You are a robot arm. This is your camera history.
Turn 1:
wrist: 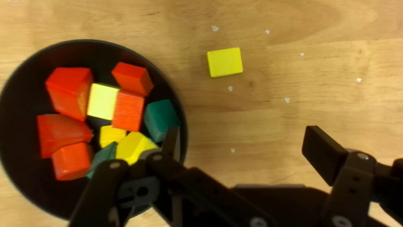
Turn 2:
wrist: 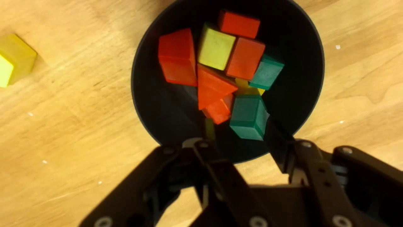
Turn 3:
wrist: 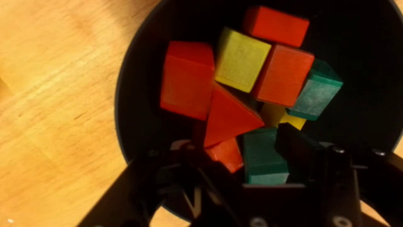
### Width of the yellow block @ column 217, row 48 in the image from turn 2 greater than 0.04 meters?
nope

